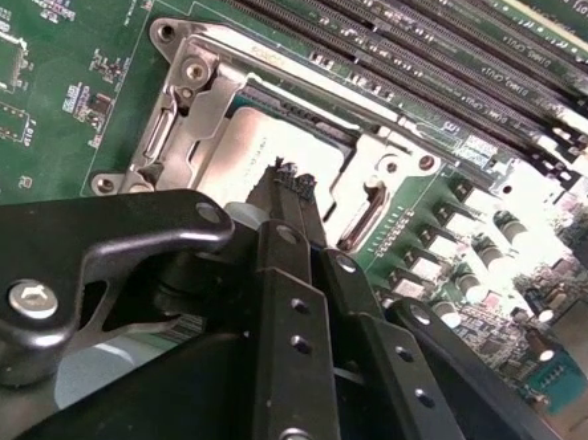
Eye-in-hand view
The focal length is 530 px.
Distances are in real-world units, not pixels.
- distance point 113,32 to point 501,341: 190 millimeters
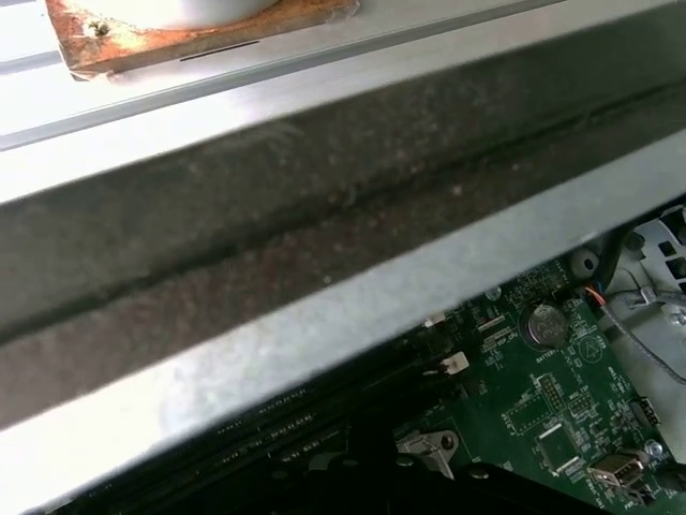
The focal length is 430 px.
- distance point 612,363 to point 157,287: 228 millimeters
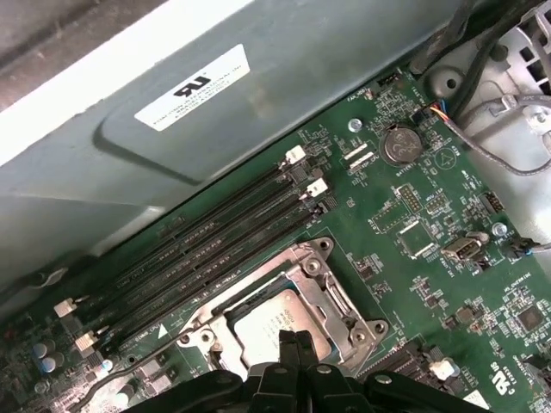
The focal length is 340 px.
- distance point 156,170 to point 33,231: 45 millimeters
